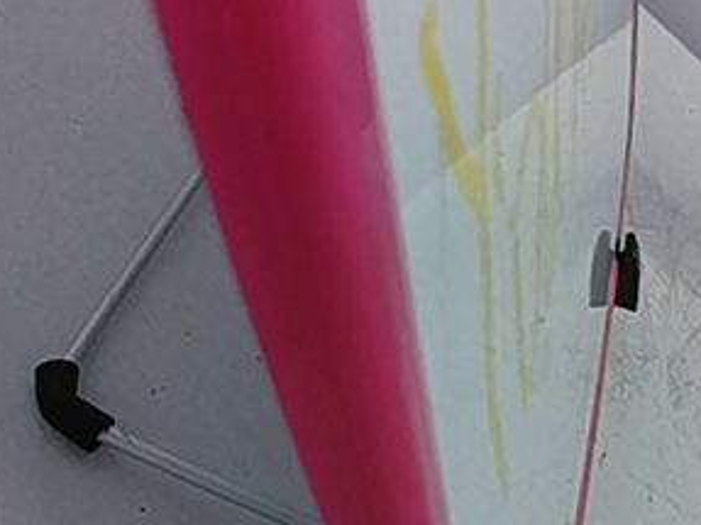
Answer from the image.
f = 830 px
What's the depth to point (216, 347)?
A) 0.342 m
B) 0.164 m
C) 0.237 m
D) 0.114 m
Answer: C) 0.237 m
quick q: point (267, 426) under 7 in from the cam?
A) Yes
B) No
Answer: B) No
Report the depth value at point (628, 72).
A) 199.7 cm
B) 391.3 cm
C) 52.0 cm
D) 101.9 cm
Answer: C) 52.0 cm
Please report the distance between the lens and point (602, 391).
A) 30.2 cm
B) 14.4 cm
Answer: A) 30.2 cm
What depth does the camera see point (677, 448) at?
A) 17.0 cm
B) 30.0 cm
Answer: B) 30.0 cm
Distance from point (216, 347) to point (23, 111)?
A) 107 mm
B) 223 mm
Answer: A) 107 mm
